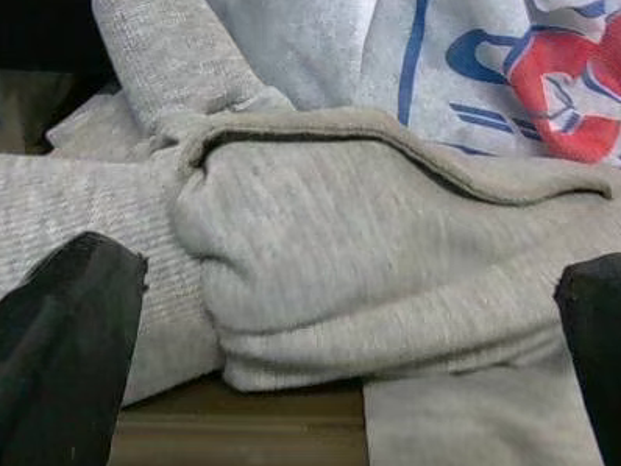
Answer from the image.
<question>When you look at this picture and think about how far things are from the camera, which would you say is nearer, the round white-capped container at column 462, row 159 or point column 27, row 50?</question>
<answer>I'd need a view that shows the round white-capped container, and this one doesn't.</answer>
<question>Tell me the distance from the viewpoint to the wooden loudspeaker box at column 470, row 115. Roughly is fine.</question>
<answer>There isn't a wooden loudspeaker box in this view.</answer>
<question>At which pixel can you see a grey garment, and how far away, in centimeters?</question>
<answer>column 331, row 264, 14 centimetres</answer>
